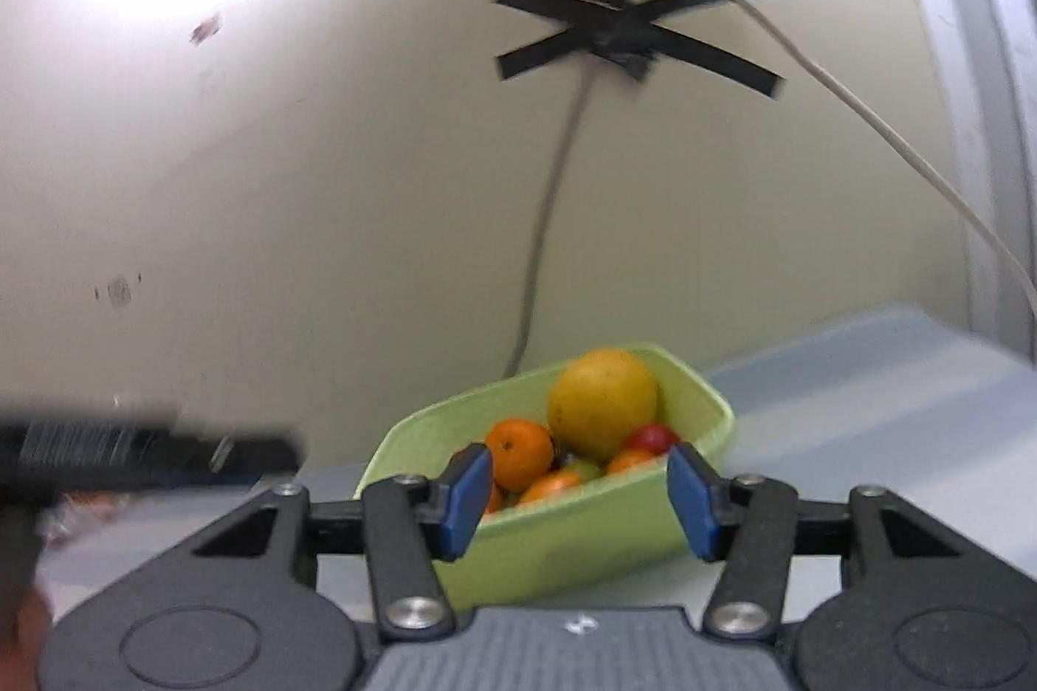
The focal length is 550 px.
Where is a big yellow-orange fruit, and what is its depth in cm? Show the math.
Pixel: (604, 396)
Opposite edges: (567, 365), (629, 435)
Size in pixels = sqrt((629 - 567)^2 + (435 - 365)^2) = 94 px
True size: about 4.9 cm
Depth = focal length * true size / size in pixels = 550 * 4.9 / 94 = 28.7 cm
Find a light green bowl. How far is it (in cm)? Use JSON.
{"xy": [612, 526], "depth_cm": 19.5}
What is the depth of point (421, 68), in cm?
33.6
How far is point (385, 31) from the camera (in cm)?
32.7
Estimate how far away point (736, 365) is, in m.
0.376
